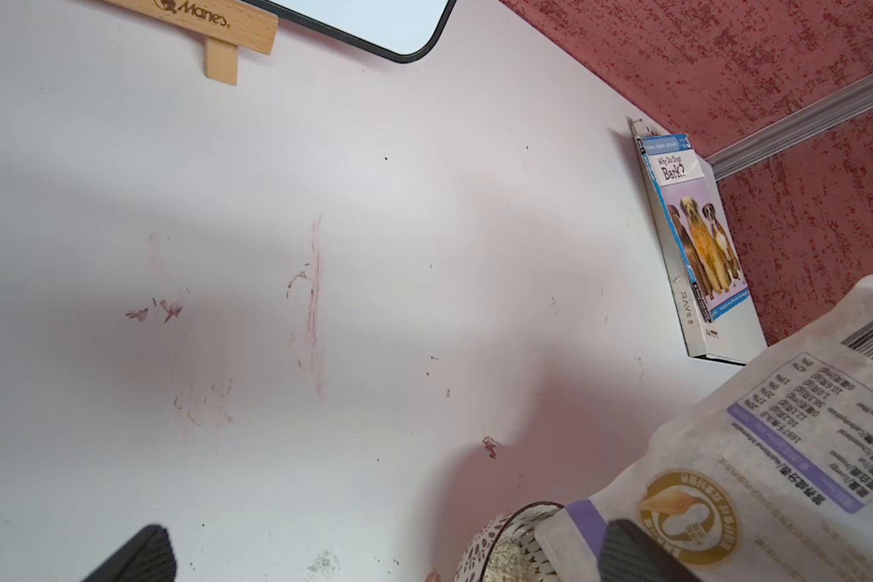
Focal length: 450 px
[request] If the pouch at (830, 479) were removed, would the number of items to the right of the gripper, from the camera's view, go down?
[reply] yes
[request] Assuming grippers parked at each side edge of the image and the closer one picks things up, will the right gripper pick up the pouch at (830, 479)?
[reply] yes
